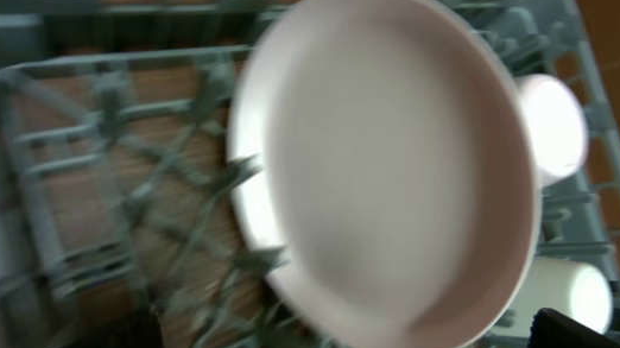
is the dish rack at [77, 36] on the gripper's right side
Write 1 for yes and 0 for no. 0
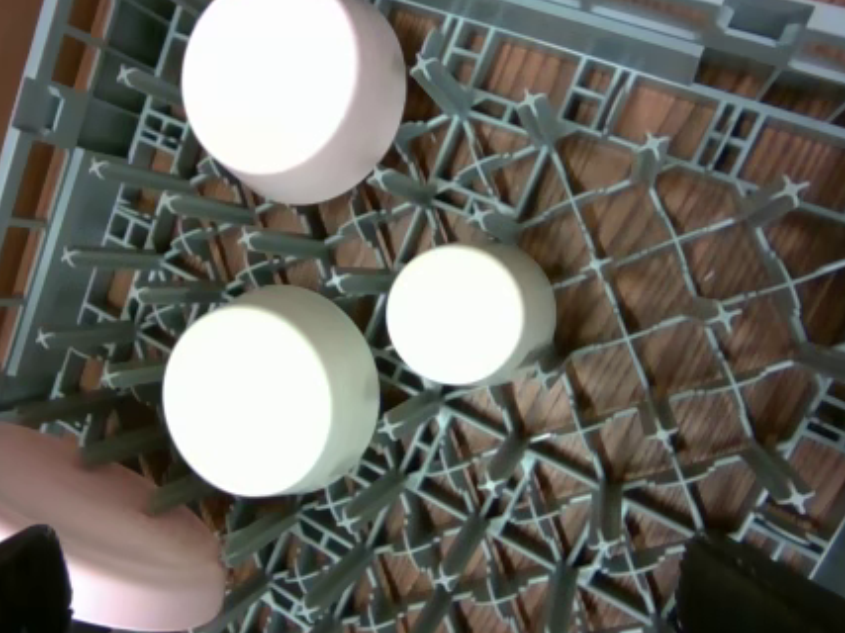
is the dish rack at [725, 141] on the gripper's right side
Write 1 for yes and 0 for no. 1
